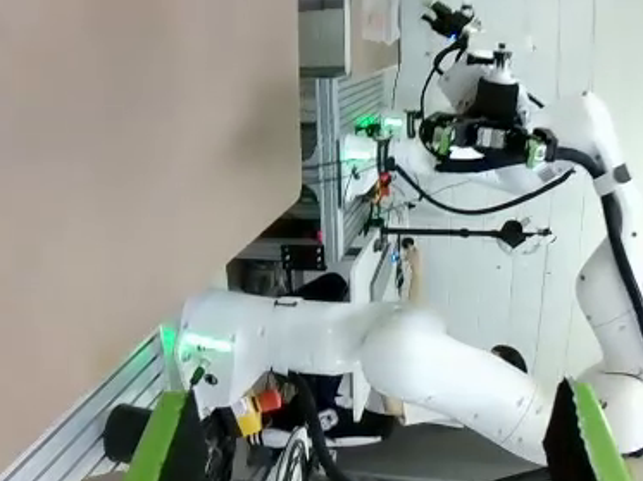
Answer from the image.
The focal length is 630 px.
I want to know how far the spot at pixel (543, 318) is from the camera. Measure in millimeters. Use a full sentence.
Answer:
The distance between the lens and the spot at pixel (543, 318) is 3654 mm.
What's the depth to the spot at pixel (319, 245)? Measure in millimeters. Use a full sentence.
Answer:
The depth of the spot at pixel (319, 245) is 2121 mm.
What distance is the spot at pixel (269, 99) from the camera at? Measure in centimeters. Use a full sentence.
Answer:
The depth of the spot at pixel (269, 99) is 87.3 cm.
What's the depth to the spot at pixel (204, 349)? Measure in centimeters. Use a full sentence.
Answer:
The spot at pixel (204, 349) sits 90.5 cm from the camera.
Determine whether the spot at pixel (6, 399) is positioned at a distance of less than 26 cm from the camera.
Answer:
no
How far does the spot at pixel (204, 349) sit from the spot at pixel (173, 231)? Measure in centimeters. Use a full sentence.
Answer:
Measured point to point, the spot at pixel (173, 231) and the spot at pixel (204, 349) are 33.2 cm apart.
